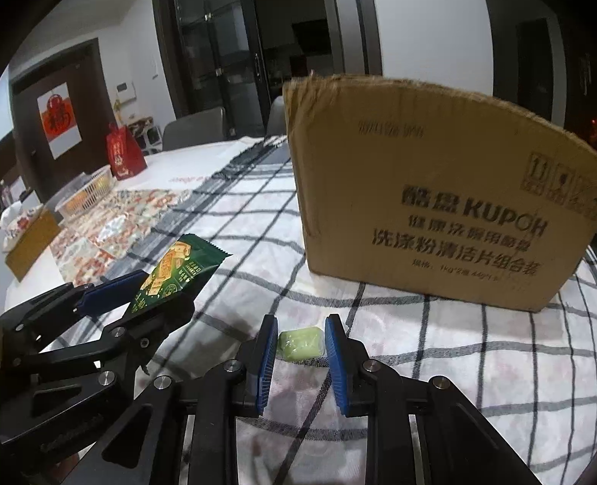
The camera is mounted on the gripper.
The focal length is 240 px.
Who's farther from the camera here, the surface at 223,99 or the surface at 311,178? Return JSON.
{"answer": "surface at 223,99"}
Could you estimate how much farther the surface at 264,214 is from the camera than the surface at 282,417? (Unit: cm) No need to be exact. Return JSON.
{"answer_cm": 18}
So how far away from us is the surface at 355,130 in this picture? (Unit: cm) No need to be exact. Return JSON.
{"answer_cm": 11}
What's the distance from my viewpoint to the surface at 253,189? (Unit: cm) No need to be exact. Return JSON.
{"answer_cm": 36}
